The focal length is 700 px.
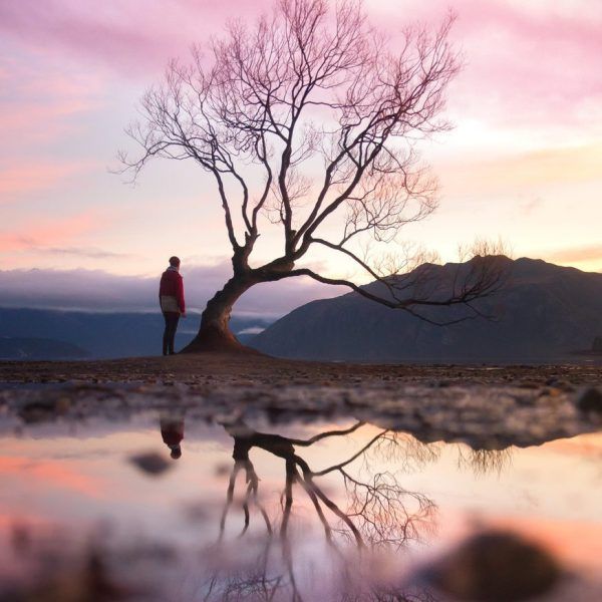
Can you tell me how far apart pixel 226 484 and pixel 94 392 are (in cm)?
506

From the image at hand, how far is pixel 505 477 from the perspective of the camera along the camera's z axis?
2922 millimetres

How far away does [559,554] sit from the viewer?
6.11 ft

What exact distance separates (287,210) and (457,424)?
16238 millimetres

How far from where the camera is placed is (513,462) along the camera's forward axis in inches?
129

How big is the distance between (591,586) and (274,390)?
6.37 metres

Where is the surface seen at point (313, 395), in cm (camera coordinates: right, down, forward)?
(13, 98, 728)

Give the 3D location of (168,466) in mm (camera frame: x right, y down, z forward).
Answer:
(-604, 750, 3201)

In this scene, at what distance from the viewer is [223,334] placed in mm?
19719

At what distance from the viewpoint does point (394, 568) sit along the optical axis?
1758mm

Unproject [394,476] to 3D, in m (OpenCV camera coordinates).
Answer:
(0.39, 0.73, 2.93)

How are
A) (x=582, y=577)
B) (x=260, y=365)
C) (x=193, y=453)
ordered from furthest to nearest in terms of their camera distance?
1. (x=260, y=365)
2. (x=193, y=453)
3. (x=582, y=577)

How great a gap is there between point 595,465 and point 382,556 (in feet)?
6.06

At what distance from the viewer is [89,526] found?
212cm

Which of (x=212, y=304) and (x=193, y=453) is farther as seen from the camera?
(x=212, y=304)

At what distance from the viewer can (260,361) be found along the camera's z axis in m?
16.2

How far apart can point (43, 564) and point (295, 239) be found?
19.1 m

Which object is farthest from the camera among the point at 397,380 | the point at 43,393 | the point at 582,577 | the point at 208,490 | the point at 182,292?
the point at 182,292

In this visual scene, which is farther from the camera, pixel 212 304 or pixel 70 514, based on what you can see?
pixel 212 304

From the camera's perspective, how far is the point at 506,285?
1966 cm

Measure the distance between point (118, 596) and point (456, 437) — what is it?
2.81m

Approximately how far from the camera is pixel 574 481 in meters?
2.90

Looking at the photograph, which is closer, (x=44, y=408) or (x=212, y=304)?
(x=44, y=408)
